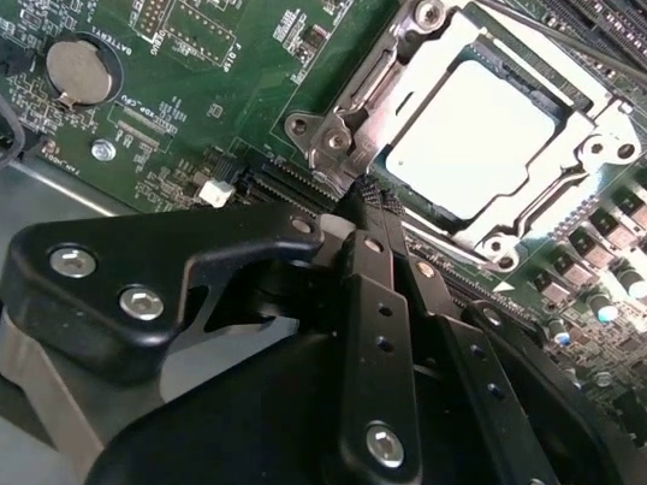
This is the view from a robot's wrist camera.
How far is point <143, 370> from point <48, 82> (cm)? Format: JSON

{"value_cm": 12.3}

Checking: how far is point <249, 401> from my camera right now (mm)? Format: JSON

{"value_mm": 69}

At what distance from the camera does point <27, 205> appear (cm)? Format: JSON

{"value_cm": 15.8}

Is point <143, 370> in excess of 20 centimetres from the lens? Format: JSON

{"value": false}

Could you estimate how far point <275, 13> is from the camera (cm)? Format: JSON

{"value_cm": 14.1}

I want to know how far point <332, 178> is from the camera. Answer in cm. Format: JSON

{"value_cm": 16.5}

